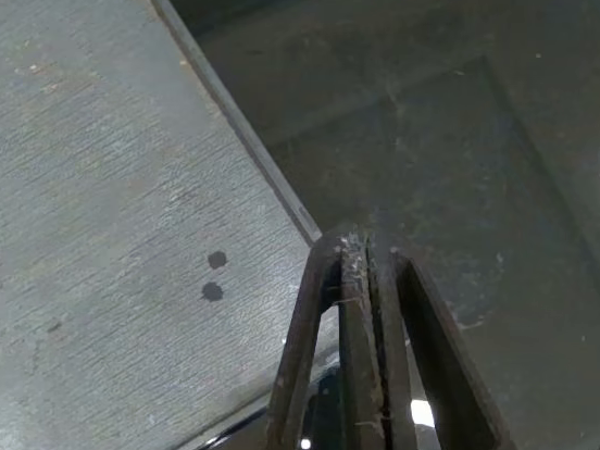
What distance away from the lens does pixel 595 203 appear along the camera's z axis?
28.2 centimetres

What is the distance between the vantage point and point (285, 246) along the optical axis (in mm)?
274

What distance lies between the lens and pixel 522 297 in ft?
0.89

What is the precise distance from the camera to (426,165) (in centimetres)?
28.9

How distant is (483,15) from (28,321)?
8.81 inches

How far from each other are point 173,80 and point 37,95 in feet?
0.18

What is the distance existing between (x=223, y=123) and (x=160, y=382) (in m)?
0.10

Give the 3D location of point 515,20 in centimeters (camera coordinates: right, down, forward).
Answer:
(9.1, -8.6, 30.6)

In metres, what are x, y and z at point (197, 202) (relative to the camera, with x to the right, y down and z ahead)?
(-0.040, -0.009, 0.280)

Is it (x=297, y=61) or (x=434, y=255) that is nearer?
(x=434, y=255)

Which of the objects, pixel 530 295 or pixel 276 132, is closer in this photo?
pixel 530 295

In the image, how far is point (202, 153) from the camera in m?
0.29

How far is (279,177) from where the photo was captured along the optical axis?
273mm

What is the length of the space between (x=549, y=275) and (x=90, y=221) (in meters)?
0.18

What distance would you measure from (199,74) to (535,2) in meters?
0.14

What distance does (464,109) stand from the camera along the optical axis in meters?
0.29

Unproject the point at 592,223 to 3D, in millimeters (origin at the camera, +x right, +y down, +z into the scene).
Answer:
(115, -1, 279)

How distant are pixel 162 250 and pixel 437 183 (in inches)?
4.41

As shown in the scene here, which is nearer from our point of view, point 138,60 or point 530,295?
point 530,295

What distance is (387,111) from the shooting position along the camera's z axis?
29.6 centimetres

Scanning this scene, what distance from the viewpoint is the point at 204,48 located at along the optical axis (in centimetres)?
30.7
